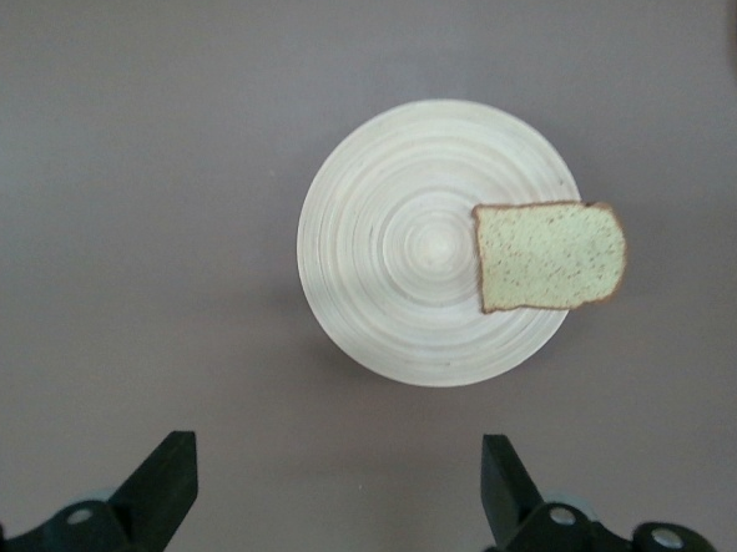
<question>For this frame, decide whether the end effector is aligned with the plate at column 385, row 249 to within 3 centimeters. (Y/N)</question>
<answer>N</answer>
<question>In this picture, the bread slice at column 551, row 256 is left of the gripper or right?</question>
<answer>That's right.</answer>
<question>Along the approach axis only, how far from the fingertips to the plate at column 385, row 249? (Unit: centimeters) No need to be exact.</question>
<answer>37 centimeters.</answer>
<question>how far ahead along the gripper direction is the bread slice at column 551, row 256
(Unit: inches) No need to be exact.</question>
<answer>About 13 inches.</answer>
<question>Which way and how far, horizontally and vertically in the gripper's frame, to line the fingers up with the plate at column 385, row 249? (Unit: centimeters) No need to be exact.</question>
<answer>Shift 3 centimeters right and 4 centimeters up.</answer>
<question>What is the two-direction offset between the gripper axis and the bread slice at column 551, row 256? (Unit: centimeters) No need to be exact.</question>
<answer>Shift 19 centimeters right and 4 centimeters up.</answer>
